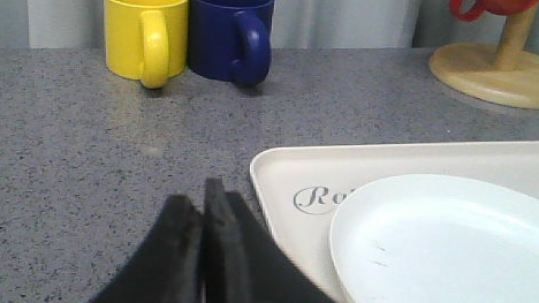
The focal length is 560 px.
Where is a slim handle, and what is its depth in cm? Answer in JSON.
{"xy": [156, 67], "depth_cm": 52.8}
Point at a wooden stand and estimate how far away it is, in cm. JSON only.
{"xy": [503, 75], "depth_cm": 60.5}
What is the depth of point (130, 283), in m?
0.082
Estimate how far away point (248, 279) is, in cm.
8.2
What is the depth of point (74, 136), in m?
0.478
